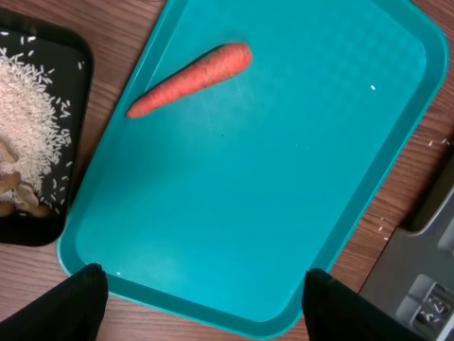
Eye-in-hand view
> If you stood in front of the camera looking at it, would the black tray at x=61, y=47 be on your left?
no
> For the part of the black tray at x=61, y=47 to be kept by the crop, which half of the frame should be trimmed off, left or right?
right
